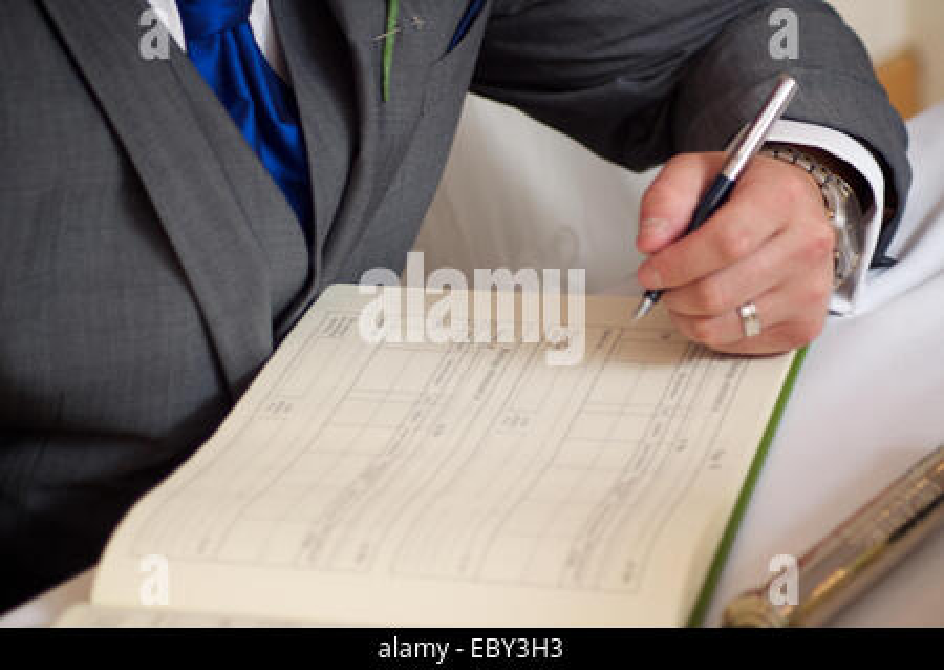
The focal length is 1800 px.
> gripper aperture needed for the silver pen in meters?
0.009 meters.
> gripper aperture needed for the shirt cuff located at [867, 173] in meters?
0.061 meters.
> How far back from the lens is the silver pen in meters?
0.812 meters.
> wondering how long the silver pen is
Answer in meters.
0.129 meters.
